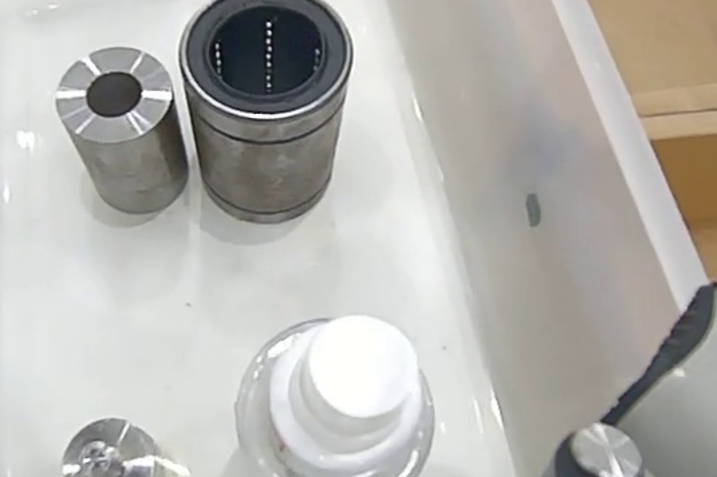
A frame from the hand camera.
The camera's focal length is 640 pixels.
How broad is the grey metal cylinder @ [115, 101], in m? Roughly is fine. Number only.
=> 0.03
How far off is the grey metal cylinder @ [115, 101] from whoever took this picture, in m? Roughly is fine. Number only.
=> 0.22
